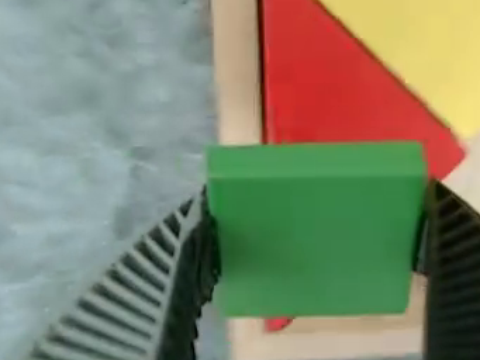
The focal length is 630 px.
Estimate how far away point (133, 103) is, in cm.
15.7
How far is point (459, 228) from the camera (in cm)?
10.9
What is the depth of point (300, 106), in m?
0.150
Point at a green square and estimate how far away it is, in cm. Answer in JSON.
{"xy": [316, 220], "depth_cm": 11.5}
